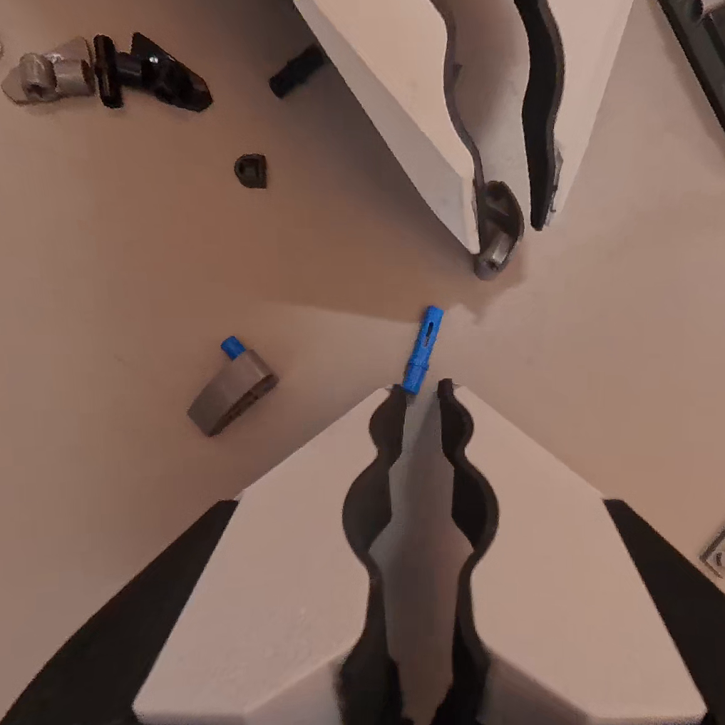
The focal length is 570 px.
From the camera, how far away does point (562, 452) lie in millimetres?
154

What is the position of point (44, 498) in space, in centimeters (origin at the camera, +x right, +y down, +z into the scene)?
(-8.0, 3.7, 15.2)

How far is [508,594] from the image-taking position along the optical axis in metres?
0.07

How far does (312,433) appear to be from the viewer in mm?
155

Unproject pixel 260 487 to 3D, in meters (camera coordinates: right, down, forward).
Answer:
(-0.017, 0.022, 0.097)

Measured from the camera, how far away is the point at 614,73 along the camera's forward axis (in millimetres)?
174

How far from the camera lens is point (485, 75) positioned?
0.17m

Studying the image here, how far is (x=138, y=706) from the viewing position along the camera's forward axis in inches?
2.44

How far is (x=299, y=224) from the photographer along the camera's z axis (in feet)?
0.55

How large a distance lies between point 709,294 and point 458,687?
13.2 cm

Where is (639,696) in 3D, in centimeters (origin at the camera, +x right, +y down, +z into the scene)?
(3.1, 3.8, 5.7)

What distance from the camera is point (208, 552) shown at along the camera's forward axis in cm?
8.3

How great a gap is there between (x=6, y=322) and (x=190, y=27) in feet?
0.30

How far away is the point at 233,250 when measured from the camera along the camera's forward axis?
16.5 centimetres

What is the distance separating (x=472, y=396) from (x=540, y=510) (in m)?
0.04
